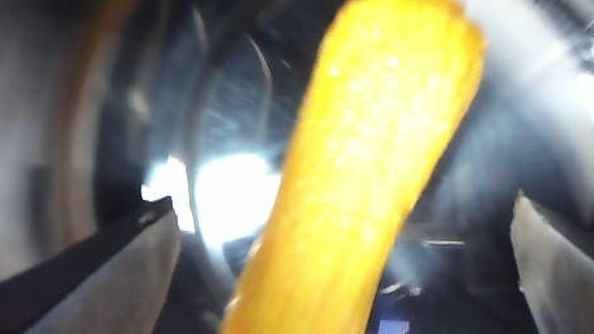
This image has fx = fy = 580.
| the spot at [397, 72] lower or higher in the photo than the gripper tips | higher |
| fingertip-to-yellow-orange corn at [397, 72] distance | 34 millimetres |
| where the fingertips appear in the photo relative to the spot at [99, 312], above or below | above |
